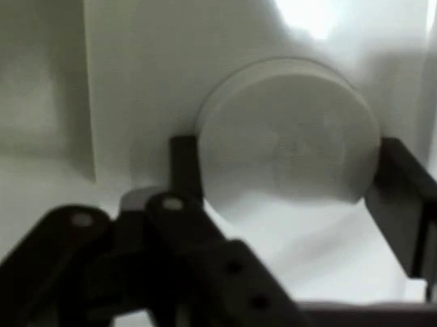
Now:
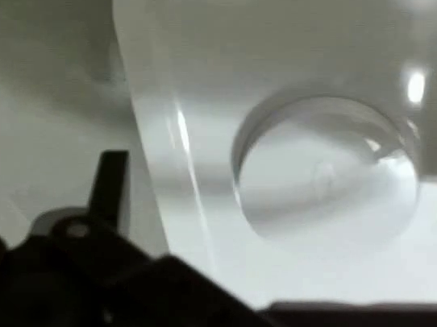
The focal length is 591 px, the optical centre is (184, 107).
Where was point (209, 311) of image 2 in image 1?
on the gripper
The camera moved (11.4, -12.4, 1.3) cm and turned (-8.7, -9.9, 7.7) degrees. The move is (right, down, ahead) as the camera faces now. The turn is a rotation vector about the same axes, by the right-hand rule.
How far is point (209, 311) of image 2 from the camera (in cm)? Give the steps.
Match in image 1: it moves with the camera, so can't triangulate
Estimated depth: about 8.6 cm
